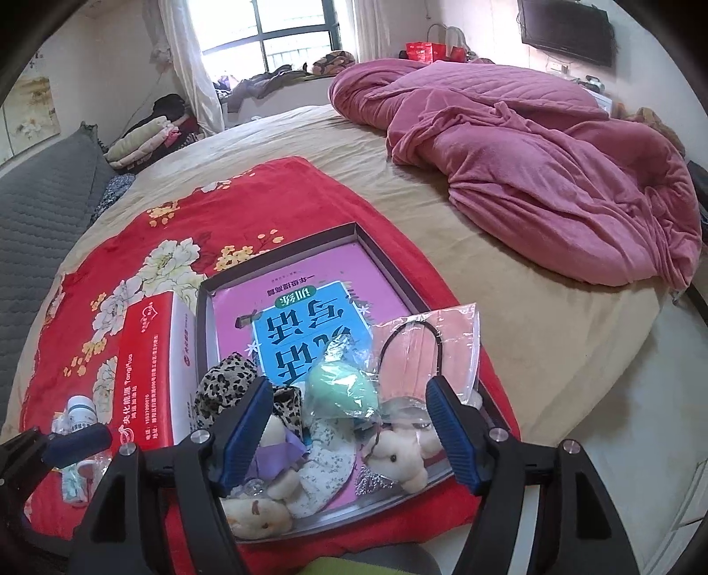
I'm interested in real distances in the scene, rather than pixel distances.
As the crow flies, the spot at column 428, row 301 to the spot at column 518, row 315 is 0.111 m.
The distance separating the spot at column 177, row 111 and the spot at column 448, row 312 is roughly 2.669 m.
The camera is separated from the spot at column 448, row 312 by 0.206 m.
From the lens, the spot at column 177, row 111 is about 1.506 m away.
In camera coordinates, the spot at column 275, row 321 has a depth of 0.296 m.
